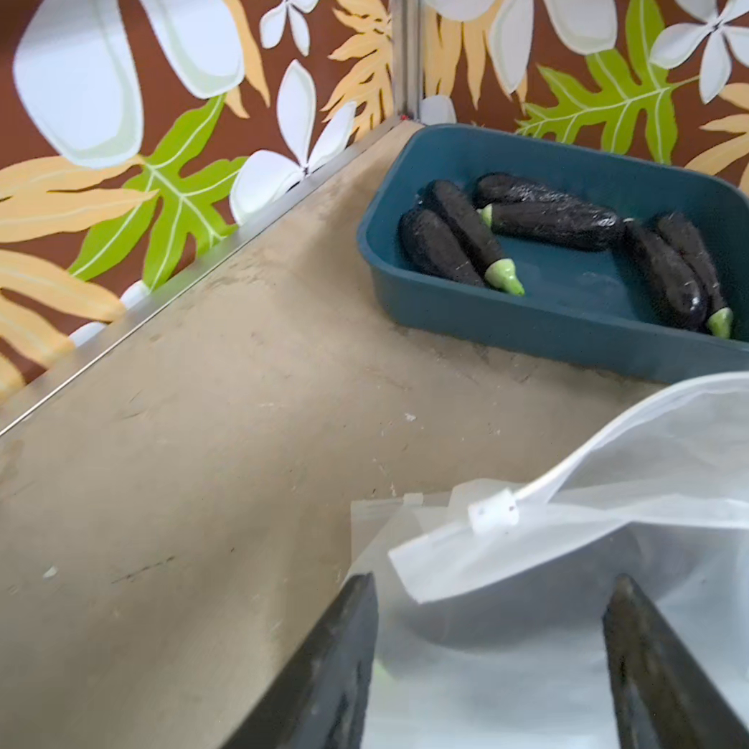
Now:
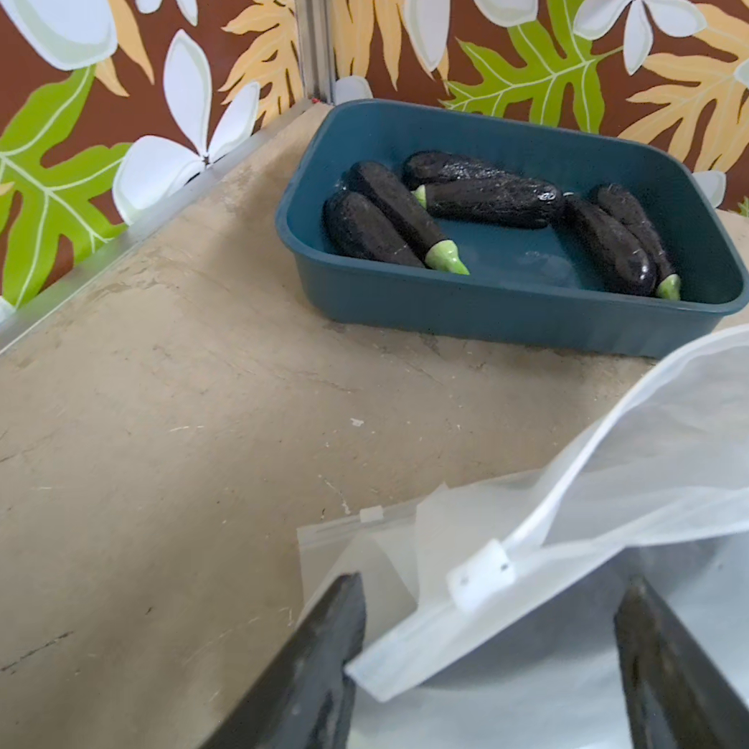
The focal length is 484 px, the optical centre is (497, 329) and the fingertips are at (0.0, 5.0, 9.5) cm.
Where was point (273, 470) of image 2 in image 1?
[336, 450]
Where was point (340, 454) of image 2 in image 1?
[392, 443]
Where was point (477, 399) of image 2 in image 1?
[518, 409]
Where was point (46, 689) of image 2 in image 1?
[156, 598]
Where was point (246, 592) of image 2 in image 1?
[306, 549]
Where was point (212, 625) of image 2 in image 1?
[279, 571]
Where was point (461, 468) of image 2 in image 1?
[496, 469]
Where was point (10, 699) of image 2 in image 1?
[131, 600]
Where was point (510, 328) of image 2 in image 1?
[554, 348]
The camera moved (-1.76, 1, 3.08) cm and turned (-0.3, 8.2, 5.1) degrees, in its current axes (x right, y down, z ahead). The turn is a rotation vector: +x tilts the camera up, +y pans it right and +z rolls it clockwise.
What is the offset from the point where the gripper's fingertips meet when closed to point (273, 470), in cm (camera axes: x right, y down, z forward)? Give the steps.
Same point in image 1: (336, 450)
Lens distortion: small
Corrected for the turn = (336, 450) rotated by (0.3, -8.2, -5.1) degrees = (267, 472)
Parallax in x = 267 - 273 = -6 px, too small to triangulate
Depth by eye: about 28.1 cm
Right of the camera: about -13.0 cm
Down from the camera: about 7.7 cm
From the fingertips = (right, down, depth) - fingertips = (-13.0, 7.7, 28.1) - (0.0, 5.0, 9.5) = (-13.0, 2.7, 18.6) cm
If I closed now, would that point be between the fingertips? no
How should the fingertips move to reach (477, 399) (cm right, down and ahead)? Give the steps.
Same point in image 1: (518, 409)
Lens distortion: small
Corrected for the turn = (518, 409) rotated by (0.3, -8.2, -5.1) degrees = (456, 408)
Parallax in x = 456 - 477 = -21 px
Pixels from centre = 456 - 497 = -41 px
Depth = (focal length * move right - pixels from centre * move ahead) / parallax = (484 * (-1.76) - (-41) * 3.08) / (-21) = (-851.84 - (-126.28)) / (-21) = -725.56 / (-21) = 34.6 cm
Right of the camera: about -1.4 cm
Down from the camera: about 4.6 cm
From the fingertips = (right, down, depth) - fingertips = (-1.4, 4.6, 34.6) - (0.0, 5.0, 9.5) = (-1.4, -0.4, 25.1) cm
If I closed now, would that point be between the fingertips? no
